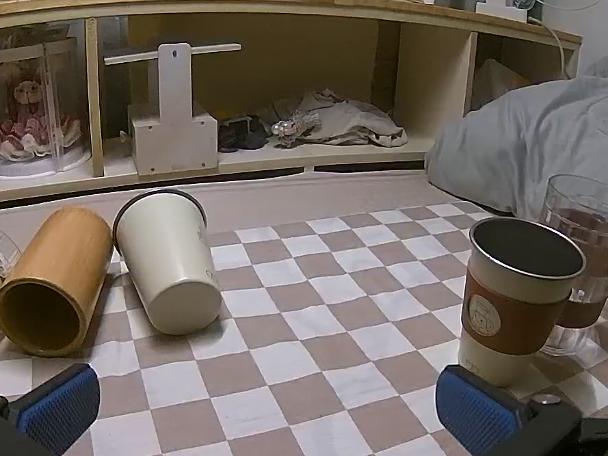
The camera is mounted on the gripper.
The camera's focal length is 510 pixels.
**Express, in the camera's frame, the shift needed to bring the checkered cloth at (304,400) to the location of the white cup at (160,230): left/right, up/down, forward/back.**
10.9 centimeters left; 11.6 centimeters up; 6.7 centimeters forward

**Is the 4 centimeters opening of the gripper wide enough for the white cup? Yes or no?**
no

